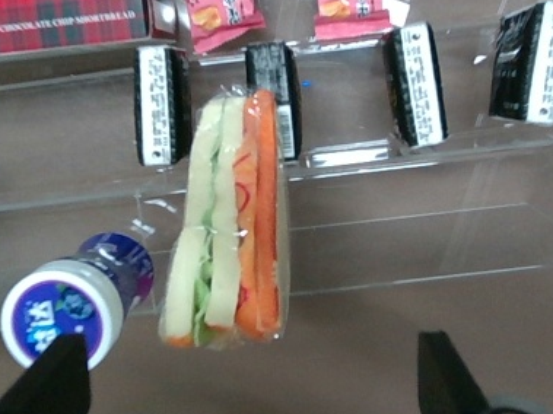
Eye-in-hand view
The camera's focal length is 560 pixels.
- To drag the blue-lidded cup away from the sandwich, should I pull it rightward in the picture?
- no
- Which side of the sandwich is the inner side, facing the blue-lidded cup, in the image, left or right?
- left
